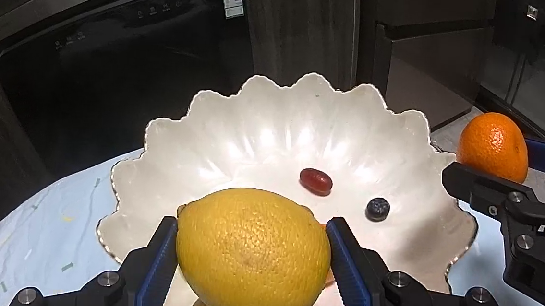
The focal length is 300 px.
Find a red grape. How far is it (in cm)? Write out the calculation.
Pixel: (315, 180)
Edges: (299, 173), (331, 189)
Size in pixels = sqrt((331 - 299)^2 + (189 - 173)^2) = 36 px
Real size ≈ 3.3 cm
Depth = focal length * real size / size in pixels = 300 * 3.3 / 36 = 27.5 cm
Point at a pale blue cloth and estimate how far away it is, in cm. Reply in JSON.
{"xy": [16, 252], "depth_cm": 23.3}
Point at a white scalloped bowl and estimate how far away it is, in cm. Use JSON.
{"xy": [280, 127], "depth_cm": 32.0}
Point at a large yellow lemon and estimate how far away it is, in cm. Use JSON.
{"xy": [254, 254], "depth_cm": 8.5}
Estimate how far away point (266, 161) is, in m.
0.309
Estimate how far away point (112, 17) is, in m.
0.510
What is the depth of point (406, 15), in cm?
66.8
